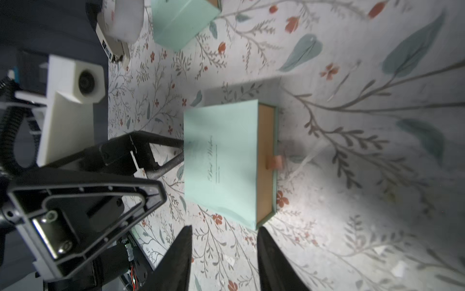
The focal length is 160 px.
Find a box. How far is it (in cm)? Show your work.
Pixel: (231, 132)
Edge pixels: (230, 104), (230, 219)
Apparent size = 219 - 104 = 115 px
Physical size ~ 8.9 cm
Distance from the camera = focal length * physical size / apparent size = 160 * 8.9 / 115 = 12.4 cm
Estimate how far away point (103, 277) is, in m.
0.33
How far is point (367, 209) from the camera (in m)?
0.11
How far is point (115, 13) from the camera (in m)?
0.28
